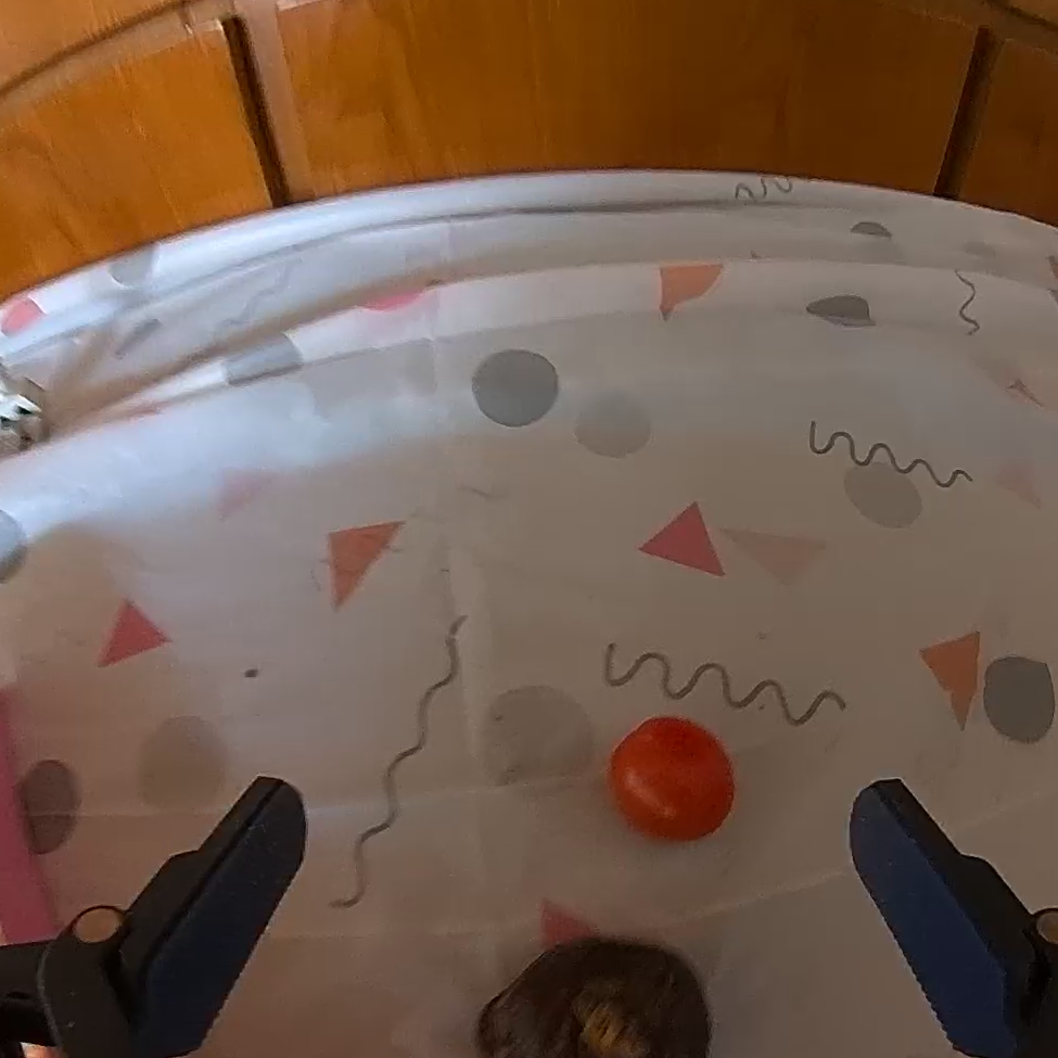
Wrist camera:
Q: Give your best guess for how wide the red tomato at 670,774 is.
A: About 2.9 centimeters
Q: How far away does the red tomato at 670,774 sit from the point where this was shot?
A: About 14.9 centimeters
